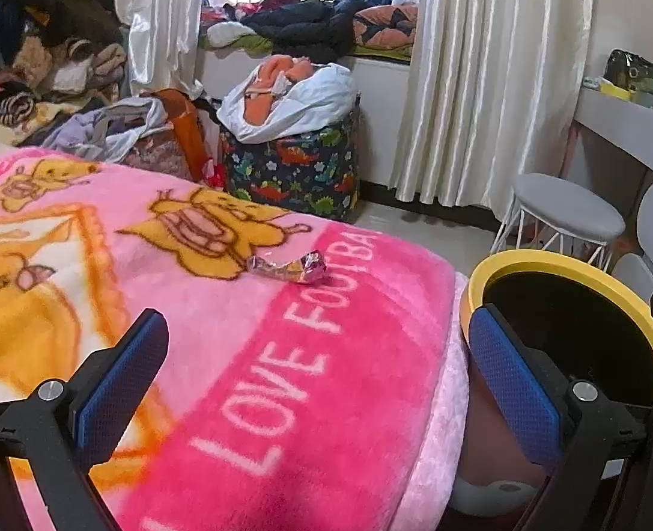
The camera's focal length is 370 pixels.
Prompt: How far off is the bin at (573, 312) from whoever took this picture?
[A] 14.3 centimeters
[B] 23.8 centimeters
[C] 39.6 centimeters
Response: C

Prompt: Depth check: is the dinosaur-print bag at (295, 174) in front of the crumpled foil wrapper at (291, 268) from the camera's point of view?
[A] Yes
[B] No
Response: B

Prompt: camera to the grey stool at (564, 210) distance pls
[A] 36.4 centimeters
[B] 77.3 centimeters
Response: B

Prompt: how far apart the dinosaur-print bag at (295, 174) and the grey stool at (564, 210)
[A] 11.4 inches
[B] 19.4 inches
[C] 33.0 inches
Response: C

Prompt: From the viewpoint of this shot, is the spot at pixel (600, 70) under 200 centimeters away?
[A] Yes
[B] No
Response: A

